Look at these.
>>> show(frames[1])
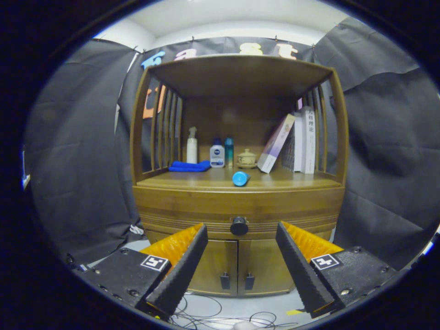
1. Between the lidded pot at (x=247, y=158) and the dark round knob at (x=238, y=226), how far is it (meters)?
0.353
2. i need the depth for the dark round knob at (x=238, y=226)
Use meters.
0.265
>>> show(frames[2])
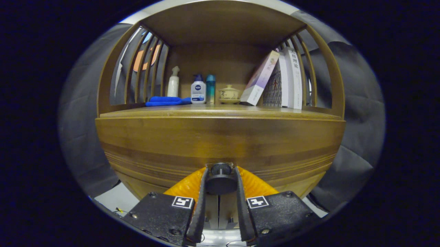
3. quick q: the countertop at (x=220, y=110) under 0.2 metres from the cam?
yes
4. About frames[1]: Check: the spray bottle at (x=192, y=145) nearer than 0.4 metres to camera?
no
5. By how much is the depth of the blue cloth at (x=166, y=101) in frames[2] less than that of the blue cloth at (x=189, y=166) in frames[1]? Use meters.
0.211
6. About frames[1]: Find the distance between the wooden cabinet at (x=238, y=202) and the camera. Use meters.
0.306
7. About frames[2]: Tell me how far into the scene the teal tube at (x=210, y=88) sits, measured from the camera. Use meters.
0.426
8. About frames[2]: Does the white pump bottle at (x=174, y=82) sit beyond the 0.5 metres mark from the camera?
no
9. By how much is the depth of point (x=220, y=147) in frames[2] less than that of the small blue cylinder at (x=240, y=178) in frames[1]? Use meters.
0.181
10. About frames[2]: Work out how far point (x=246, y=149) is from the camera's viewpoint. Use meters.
0.139
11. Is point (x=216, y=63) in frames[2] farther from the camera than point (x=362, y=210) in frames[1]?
no
